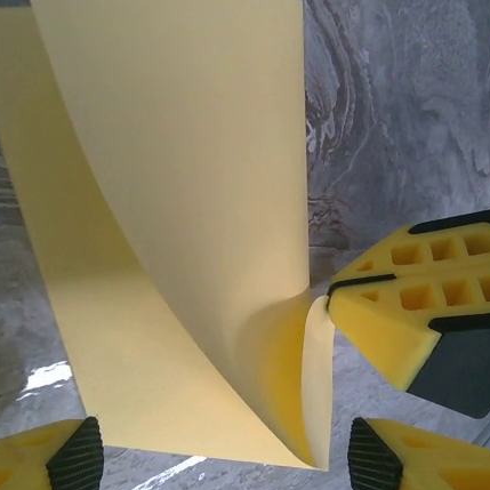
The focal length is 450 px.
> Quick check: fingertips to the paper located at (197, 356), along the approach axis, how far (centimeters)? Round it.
Roughly 4 centimeters
